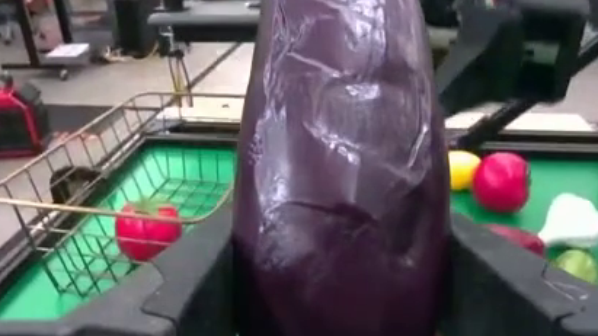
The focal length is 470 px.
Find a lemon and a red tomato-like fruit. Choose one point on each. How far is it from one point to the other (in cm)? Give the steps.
Lemon: pixel (463, 160), depth ≈ 60.5 cm
Red tomato-like fruit: pixel (501, 175), depth ≈ 54.3 cm
Difference in the image plane ≈ 2.6 cm
Depth difference = 60.5 - 54.3 = 6.2 cm
Distance = sqrt(difference in the image plane^2 + depth difference^2) = sqrt(2.6^2 + 6.2^2) = 6.7 cm
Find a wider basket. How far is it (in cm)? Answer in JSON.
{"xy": [114, 166], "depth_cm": 68.7}
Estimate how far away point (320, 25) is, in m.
0.093
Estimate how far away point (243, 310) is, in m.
0.086
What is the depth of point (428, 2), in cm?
28.1
